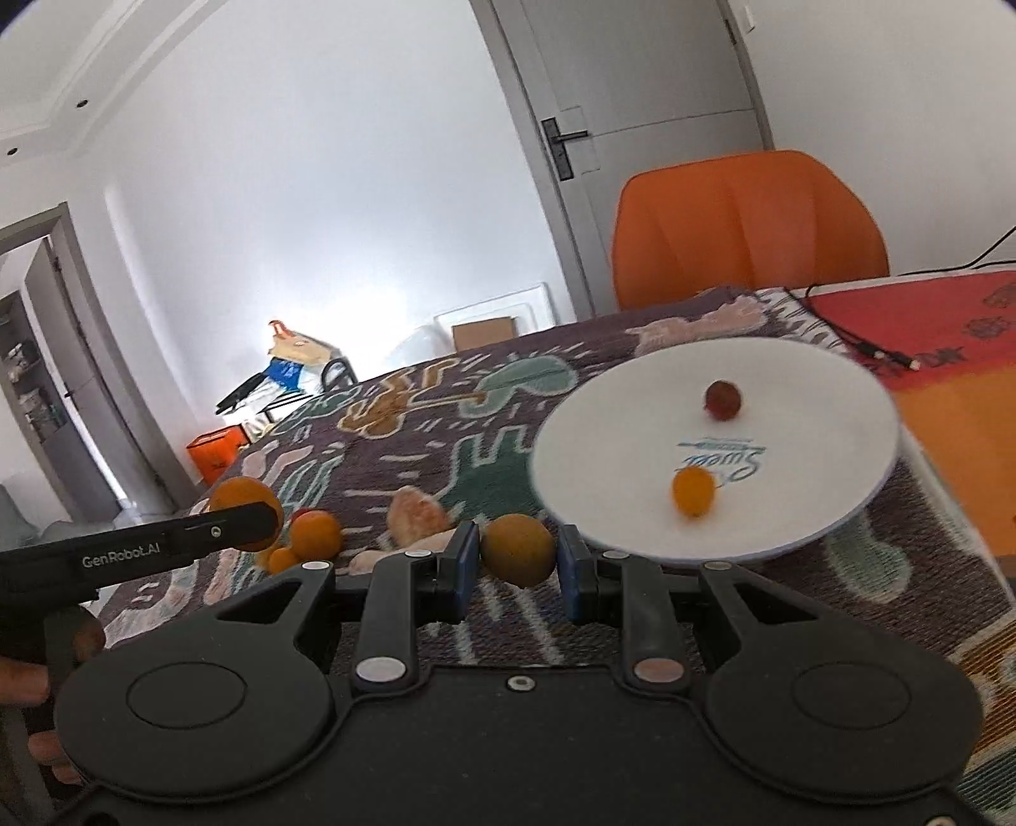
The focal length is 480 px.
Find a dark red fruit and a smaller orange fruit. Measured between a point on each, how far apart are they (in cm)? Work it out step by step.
Dark red fruit: pixel (722, 399), depth ≈ 28.0 cm
Smaller orange fruit: pixel (518, 550), depth ≈ 11.9 cm
Offset across the image ≈ 13.5 cm
Depth offset = 28.0 - 11.9 = 16.1 cm
Straight-line distance = √(offset across the image² + depth offset²) = √(13.5² + 16.1²) = 21.0 cm
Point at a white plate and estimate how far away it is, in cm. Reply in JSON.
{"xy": [820, 420], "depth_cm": 23.5}
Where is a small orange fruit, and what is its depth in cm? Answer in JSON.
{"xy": [694, 491], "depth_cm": 22.0}
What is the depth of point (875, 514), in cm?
17.9
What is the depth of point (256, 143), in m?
1.53
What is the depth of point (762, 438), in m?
0.26
